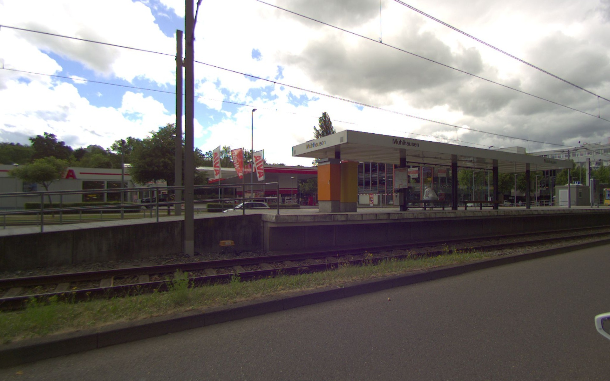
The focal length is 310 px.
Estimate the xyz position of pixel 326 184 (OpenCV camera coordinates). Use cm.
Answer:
(73, -31, 1197)

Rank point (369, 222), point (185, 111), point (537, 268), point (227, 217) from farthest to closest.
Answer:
point (369, 222), point (227, 217), point (185, 111), point (537, 268)

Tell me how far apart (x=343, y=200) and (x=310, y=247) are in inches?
131

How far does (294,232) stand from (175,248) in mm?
3447

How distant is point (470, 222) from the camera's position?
47.1ft

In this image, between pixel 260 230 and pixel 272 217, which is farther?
pixel 260 230

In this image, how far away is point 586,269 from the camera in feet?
21.2

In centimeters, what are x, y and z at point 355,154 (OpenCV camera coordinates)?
(218, -166, 1414)

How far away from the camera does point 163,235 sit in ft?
27.2

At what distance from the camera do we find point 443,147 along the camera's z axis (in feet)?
42.7

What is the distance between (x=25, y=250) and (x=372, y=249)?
868cm

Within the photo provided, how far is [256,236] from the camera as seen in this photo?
31.4 ft

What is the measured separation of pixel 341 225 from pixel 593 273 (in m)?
6.37

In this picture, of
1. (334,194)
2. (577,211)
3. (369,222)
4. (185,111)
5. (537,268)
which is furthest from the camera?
(577,211)

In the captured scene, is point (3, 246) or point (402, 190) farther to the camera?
point (402, 190)

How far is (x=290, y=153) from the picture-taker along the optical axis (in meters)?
13.8

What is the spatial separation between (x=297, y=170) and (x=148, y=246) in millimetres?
37211

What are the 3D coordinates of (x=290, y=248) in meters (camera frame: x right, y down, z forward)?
(-0.52, 1.65, 9.57)

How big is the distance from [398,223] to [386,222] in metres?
0.67

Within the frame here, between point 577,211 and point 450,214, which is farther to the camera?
point 577,211

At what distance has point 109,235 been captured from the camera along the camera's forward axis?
7731 mm

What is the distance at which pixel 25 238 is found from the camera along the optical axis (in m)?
6.93

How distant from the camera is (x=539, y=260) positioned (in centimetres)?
716
